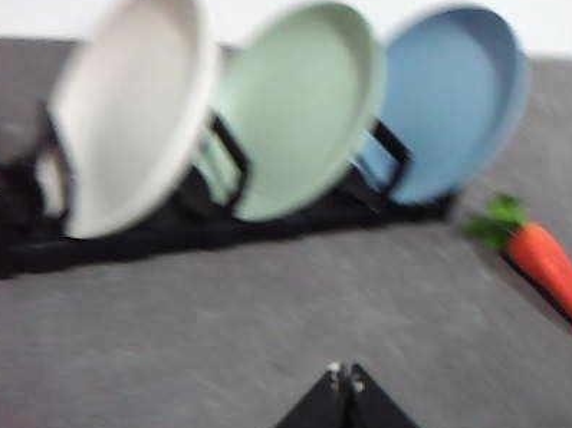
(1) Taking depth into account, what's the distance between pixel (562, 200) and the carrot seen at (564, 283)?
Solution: Just about 0.195 metres.
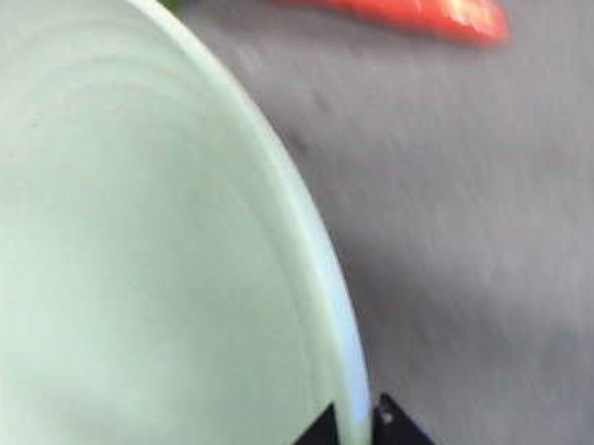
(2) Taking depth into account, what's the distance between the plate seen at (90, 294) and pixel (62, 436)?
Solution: Just about 0.045 metres.
